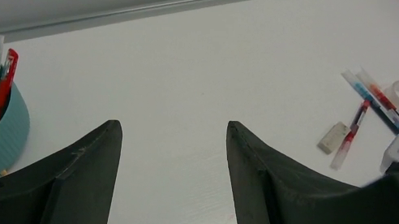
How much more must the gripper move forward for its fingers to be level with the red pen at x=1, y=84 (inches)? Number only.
5.7
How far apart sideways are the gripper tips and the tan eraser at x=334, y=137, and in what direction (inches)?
right 8.7
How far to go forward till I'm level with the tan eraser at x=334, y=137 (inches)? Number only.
6.1
